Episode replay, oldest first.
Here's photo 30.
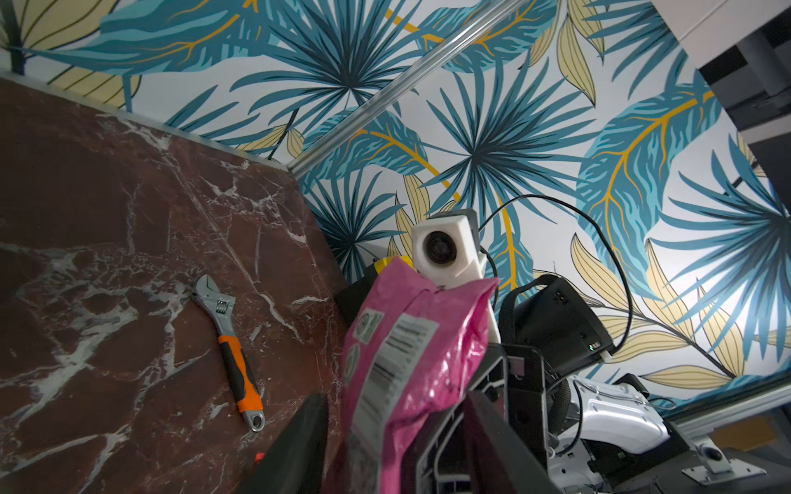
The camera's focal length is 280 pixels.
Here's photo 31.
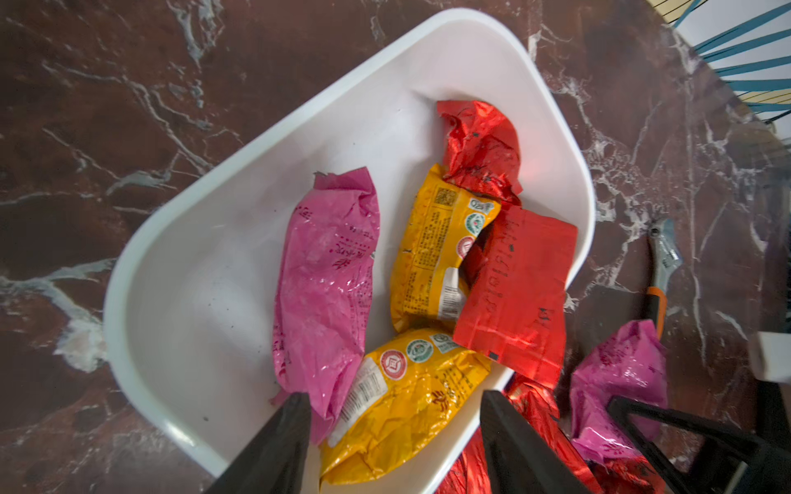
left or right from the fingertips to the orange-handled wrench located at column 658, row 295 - right
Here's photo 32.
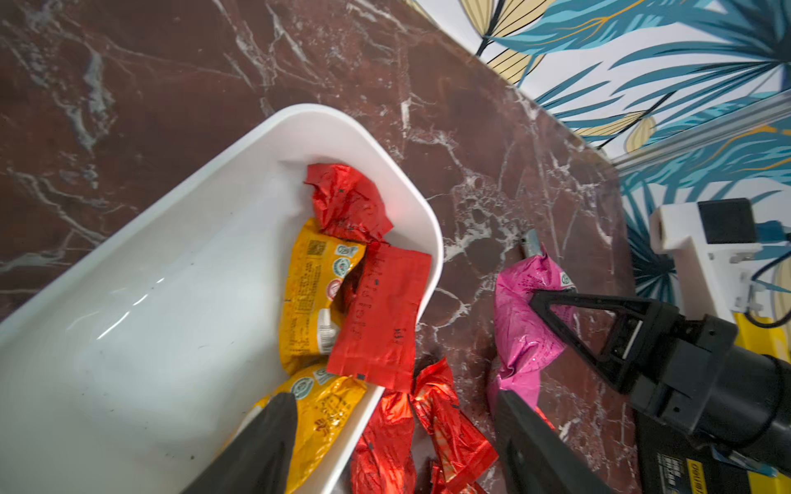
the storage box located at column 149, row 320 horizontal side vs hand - left
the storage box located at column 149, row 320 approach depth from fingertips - 7.6 cm
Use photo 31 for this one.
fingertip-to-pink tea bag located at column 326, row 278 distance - 6.2 cm
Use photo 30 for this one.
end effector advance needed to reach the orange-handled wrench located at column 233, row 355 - 19.7 cm
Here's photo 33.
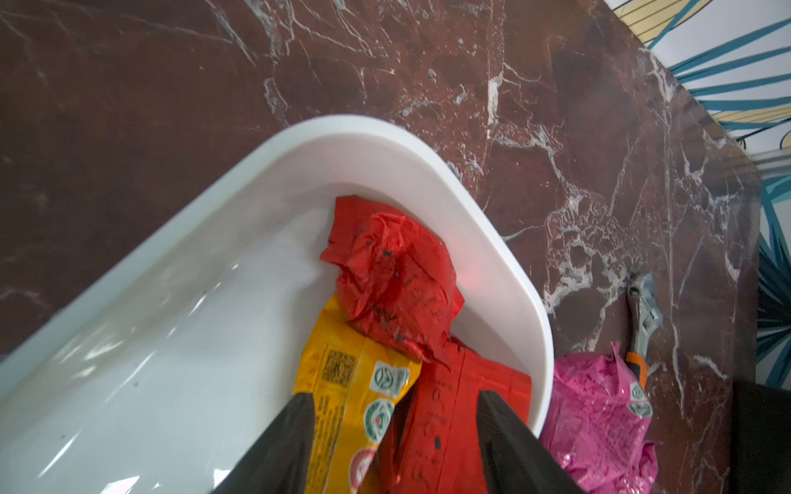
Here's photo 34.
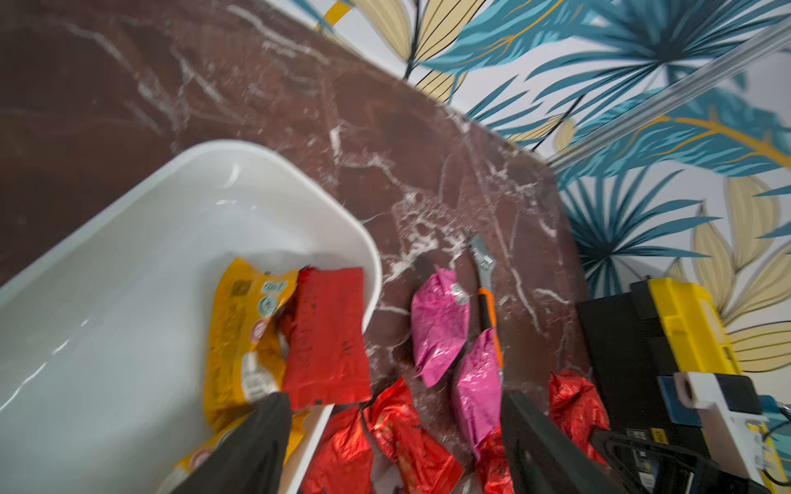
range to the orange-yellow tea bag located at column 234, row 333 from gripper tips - 14.2 cm
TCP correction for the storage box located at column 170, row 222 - 16.6 cm left / 1.0 cm up
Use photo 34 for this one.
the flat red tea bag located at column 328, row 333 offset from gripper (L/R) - 4.6 cm left
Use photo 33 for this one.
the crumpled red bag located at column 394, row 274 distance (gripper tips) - 5.6 cm
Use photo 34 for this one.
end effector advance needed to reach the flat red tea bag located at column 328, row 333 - 8.4 cm
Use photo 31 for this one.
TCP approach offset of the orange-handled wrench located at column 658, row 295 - 19.0 cm
